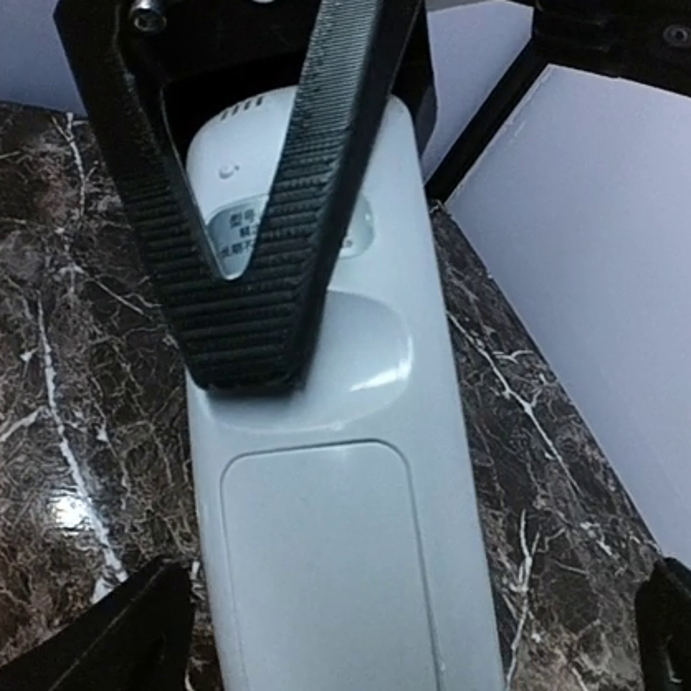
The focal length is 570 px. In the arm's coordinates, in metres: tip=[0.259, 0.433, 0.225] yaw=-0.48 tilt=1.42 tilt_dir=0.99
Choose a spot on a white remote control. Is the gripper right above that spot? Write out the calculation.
White remote control: at (338, 490)
Where the gripper would land: (417, 596)
Gap right in the picture ≈ -0.028 m
Gap up in the picture ≈ -0.001 m
Picture right, in the arm's axes = (cos(yaw), sin(yaw)) = (cos(-0.48), sin(-0.48)) = (0.887, -0.462)
Picture up, in the arm's axes = (-sin(yaw), cos(yaw)) = (0.462, 0.887)
Move = gap right × picture right + gap up × picture up = -0.028 × (0.887, -0.462) + (-0.001) × (0.462, 0.887) = (-0.025, 0.012) m
New position = tip + move = (0.259, 0.433) + (-0.025, 0.012) = (0.234, 0.445) m
Distance to move = √((-0.025)² + 0.012²) = 0.028 m
Lined up (within 0.02 m)? 0.028 ≥ 0.02, so no
